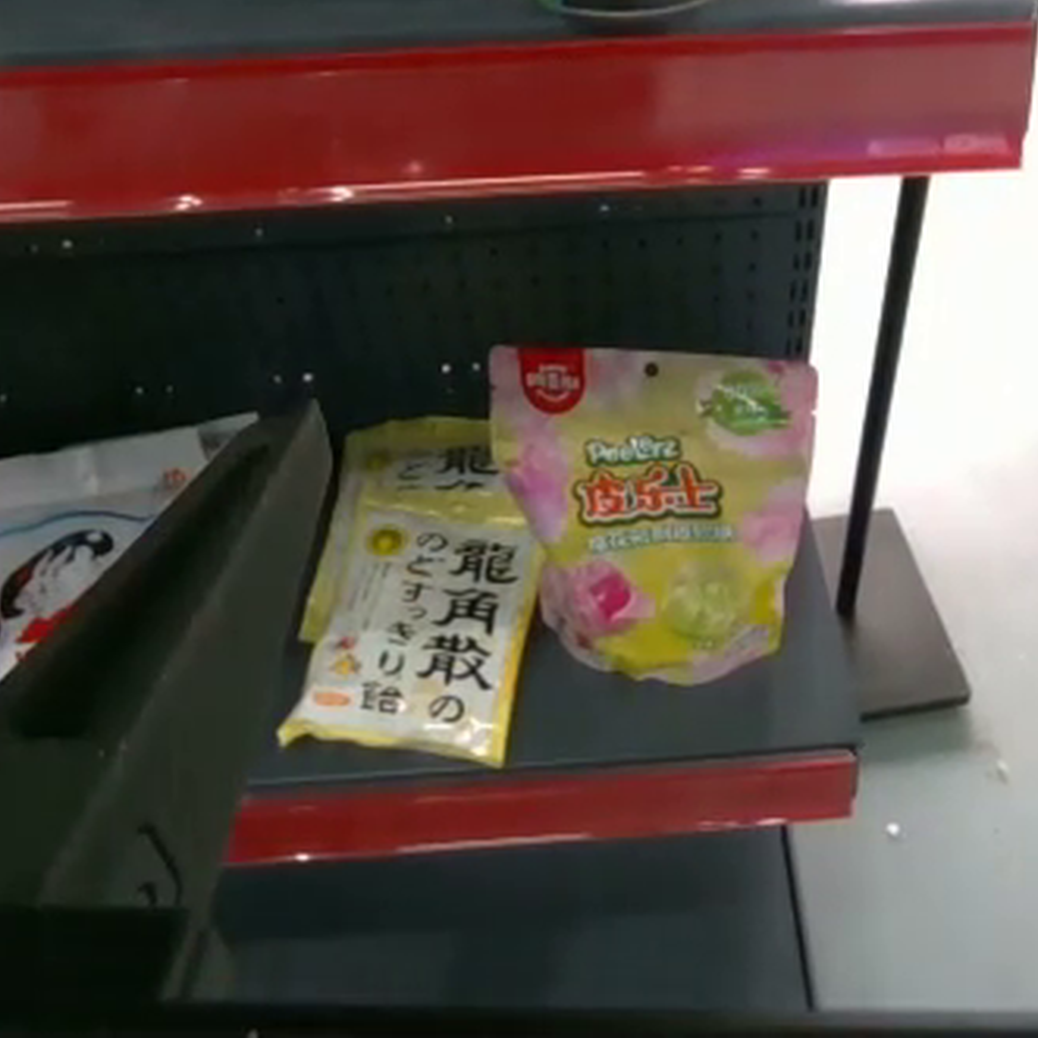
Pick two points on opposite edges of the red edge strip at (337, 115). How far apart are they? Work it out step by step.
Actual size ≈ 3.8 cm
Edge pixels: (334, 55), (342, 203)
Size in the image = √((342 - 334)² + (203 - 55)²) = 148 px
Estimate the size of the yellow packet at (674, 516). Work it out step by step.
Actual size ≈ 15.2 cm
Edge pixels: (525, 511), (801, 522)
Size in the image = √((801 - 525)² + (522 - 511)²) = 276 px
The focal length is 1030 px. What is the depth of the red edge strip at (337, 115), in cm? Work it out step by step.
Depth = focal length × actual size / size in the image = 1030 × 3.8 / 148 = 26.4 cm
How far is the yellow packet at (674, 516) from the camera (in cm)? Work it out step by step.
Depth = focal length × actual size / size in the image = 1030 × 15.2 / 276 = 56.7 cm
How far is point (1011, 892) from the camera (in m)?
1.063
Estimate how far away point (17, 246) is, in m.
0.664
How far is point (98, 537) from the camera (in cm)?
65.7
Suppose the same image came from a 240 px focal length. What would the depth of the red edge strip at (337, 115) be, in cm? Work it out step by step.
Depth = focal length × actual size / size in the image = 240 × 3.8 / 148 = 6.2 cm
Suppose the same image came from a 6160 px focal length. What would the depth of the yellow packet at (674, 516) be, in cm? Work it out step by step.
Depth = focal length × actual size / size in the image = 6160 × 15.2 / 276 = 339.2 cm
